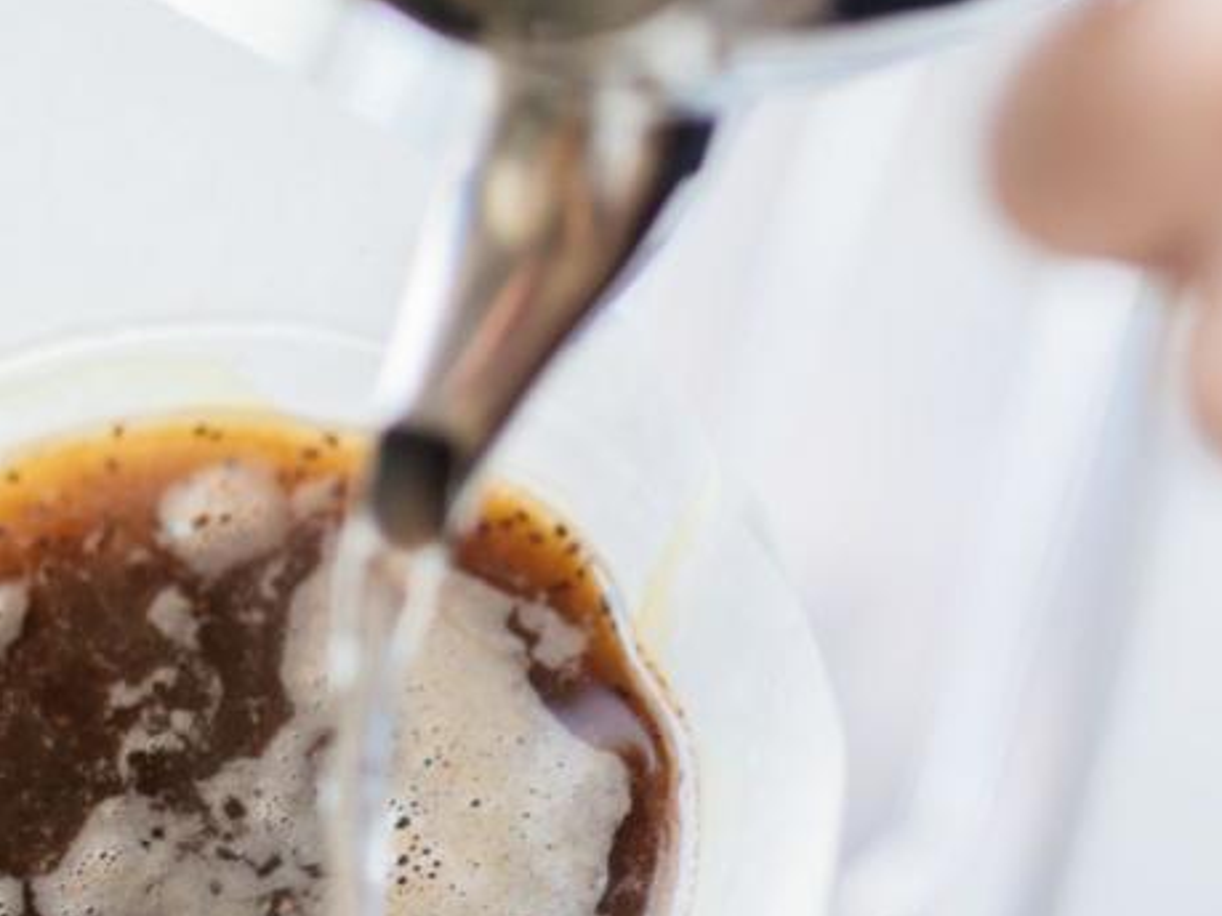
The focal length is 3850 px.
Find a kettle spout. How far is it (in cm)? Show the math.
Position in the image: (517, 278)
Edge pixels: (376, 528), (626, 86)
Size in pixels = √((626 − 376)² + (528 − 86)²) = 508 px
Real size ≈ 4.1 cm
Depth = focal length × real size ÷ size in pixels = 3850 × 4.1 ÷ 508 = 31.1 cm
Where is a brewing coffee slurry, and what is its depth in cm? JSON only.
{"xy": [155, 877], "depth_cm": 35.9}
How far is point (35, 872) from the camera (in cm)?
35.9
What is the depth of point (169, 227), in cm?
37.3
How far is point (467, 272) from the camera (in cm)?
31.0
